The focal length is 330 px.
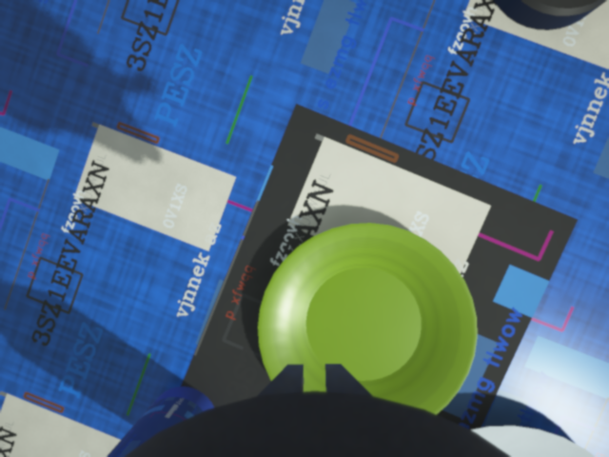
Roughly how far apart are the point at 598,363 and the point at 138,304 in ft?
1.169

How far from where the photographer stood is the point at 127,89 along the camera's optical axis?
0.252 meters

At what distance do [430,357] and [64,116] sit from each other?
33.6 cm

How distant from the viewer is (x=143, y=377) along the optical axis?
261 millimetres

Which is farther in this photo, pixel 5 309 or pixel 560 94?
pixel 5 309

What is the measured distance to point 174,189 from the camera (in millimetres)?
254

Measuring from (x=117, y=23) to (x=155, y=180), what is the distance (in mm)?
123

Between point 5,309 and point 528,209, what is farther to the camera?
point 5,309

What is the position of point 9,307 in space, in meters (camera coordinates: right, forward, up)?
(-0.238, 0.263, -0.064)

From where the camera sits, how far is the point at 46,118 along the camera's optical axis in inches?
10.07

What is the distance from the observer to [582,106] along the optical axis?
23.9cm

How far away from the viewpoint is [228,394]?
0.259 m

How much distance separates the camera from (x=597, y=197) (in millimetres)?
241

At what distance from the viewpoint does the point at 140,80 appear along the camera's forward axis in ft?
0.825

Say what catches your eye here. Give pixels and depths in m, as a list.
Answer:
- plate (371, 315): 0.247 m

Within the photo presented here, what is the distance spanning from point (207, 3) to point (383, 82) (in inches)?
5.76

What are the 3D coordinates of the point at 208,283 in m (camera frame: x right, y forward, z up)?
(-0.075, 0.256, -0.043)
